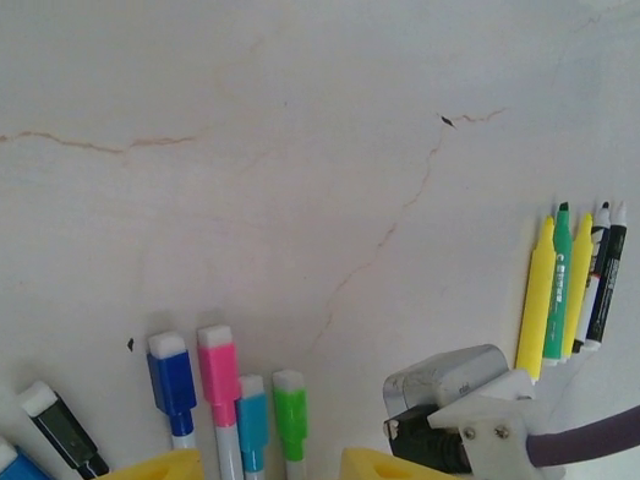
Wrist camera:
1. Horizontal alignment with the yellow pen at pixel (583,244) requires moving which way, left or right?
right
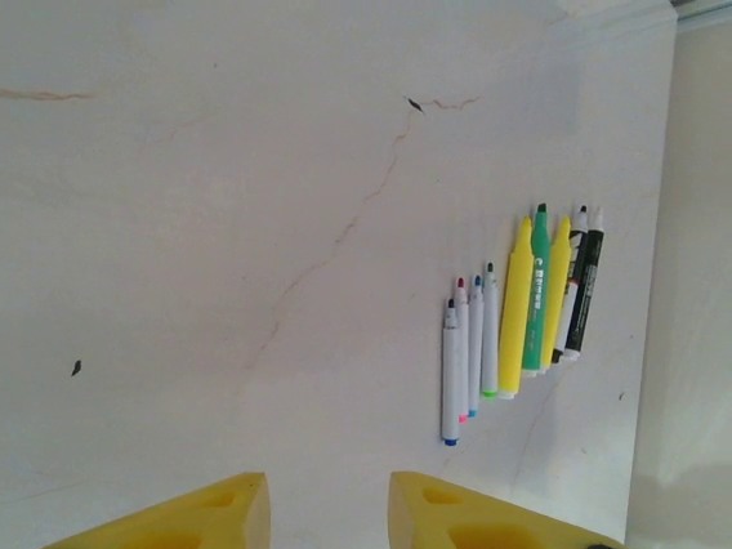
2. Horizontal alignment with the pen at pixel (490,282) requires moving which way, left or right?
right
